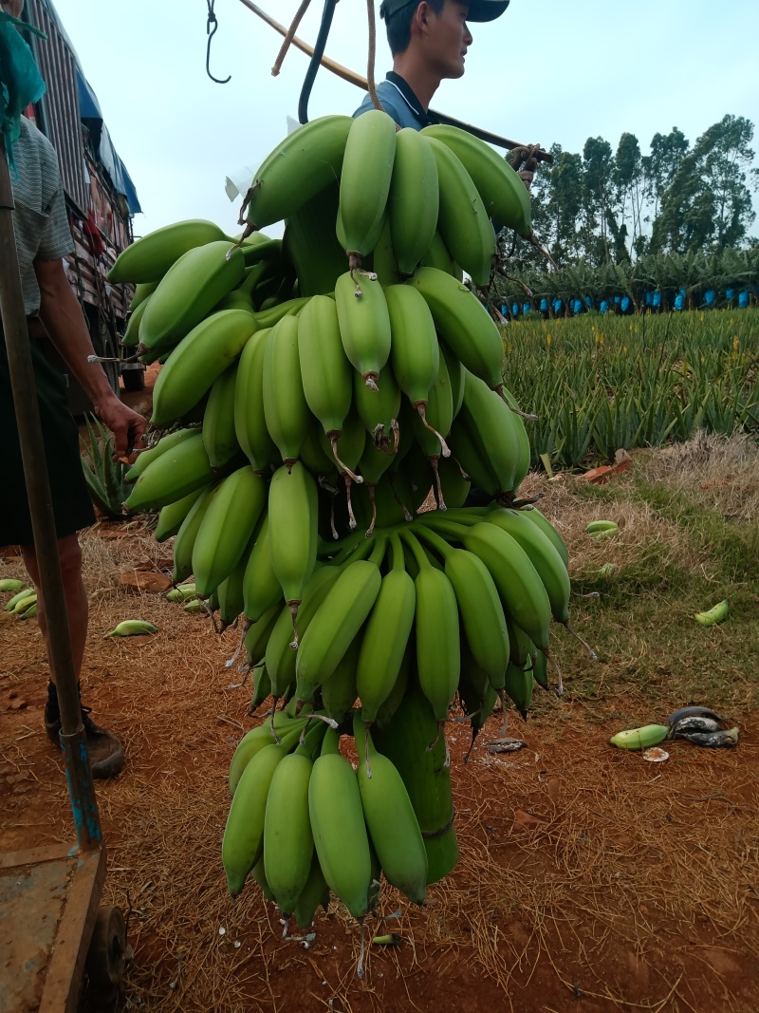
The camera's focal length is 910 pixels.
distant one of the striped polo shirt, the banana bunch at column 351, row 495 - The striped polo shirt
width (the banana bunch at column 351, row 495) - 0.43 m
physical length of the banana bunch at column 351, row 495 - 0.87 m
